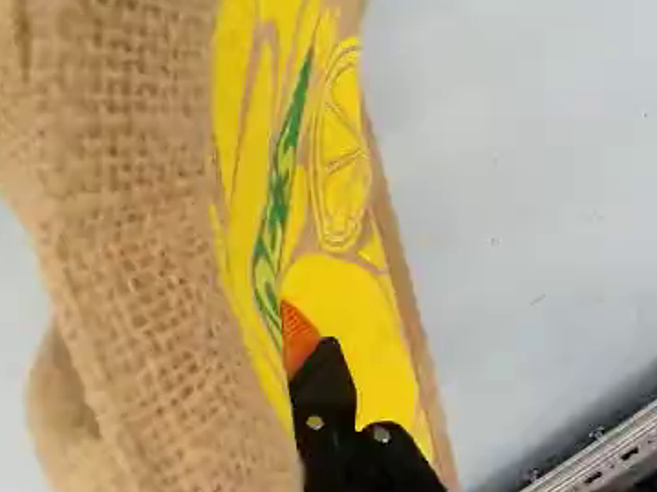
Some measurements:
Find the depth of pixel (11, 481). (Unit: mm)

657

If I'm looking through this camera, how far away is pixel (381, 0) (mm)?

514

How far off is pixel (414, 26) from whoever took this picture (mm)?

522

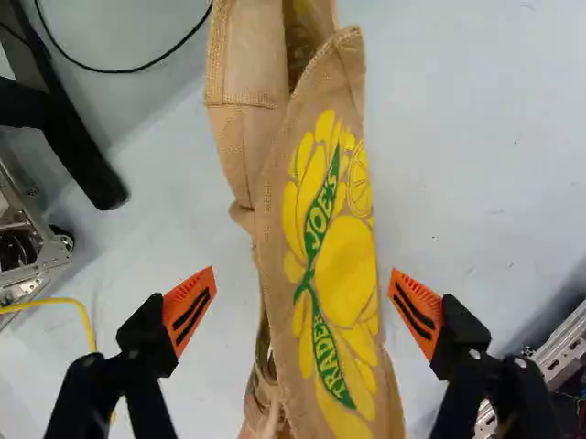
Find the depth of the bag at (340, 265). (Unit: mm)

301

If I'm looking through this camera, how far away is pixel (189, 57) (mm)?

414

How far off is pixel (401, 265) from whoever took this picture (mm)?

436

